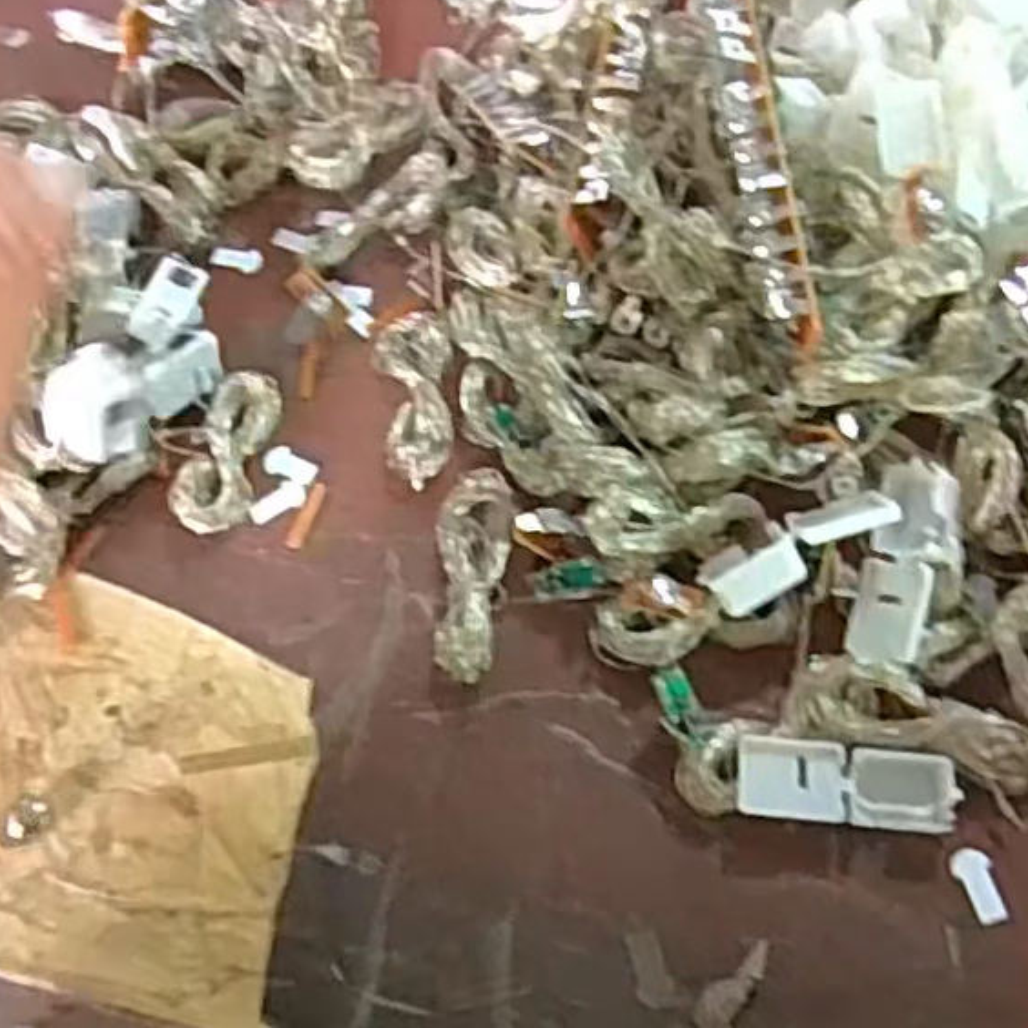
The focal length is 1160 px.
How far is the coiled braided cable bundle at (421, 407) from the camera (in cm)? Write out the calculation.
Opposite edges: (403, 314), (422, 490)
Actual size ≈ 5.6 cm
Size in pixels = √((422 - 403)² + (490 - 314)²) = 177 px
Depth = focal length × actual size / size in pixels = 1160 × 5.6 / 177 = 36.7 cm
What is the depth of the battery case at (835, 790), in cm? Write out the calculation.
Opposite edges: (735, 773), (962, 797)
Actual size ≈ 6.0 cm
Size in pixels = √((962 - 735)² + (797 - 773)²) = 228 px
Depth = focal length × actual size / size in pixels = 1160 × 6.0 / 228 = 30.5 cm
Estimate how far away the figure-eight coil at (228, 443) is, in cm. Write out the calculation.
Opposite edges: (252, 370), (197, 535)
Actual size ≈ 5.4 cm
Size in pixels = √((252 - 197)² + (535 - 370)²) = 174 px
Depth = focal length × actual size / size in pixels = 1160 × 5.4 / 174 = 36.0 cm
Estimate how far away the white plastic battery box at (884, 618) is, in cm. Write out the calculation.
Opposite edges: (900, 558), (879, 666)
Actual size ≈ 3.0 cm
Size in pixels = √((900 - 879)² + (666 - 558)²) = 110 px
Depth = focal length × actual size / size in pixels = 1160 × 3.0 / 110 = 31.6 cm
